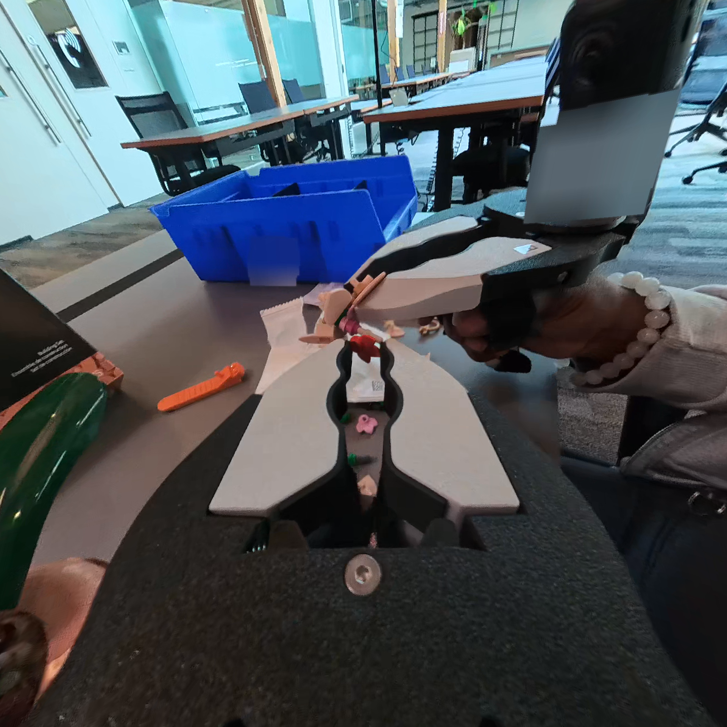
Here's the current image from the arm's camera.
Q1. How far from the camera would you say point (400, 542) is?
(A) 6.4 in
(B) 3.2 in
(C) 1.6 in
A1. (A) 6.4 in

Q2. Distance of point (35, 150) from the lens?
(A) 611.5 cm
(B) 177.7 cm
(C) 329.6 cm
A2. (C) 329.6 cm

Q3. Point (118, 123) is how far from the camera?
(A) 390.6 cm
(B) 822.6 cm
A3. (A) 390.6 cm

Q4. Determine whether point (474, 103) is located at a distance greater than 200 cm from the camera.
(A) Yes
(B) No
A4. (B) No

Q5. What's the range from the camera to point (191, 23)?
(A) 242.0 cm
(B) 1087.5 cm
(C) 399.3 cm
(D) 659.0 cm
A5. (C) 399.3 cm

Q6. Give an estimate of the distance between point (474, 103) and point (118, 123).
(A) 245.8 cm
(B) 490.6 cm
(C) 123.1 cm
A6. (B) 490.6 cm

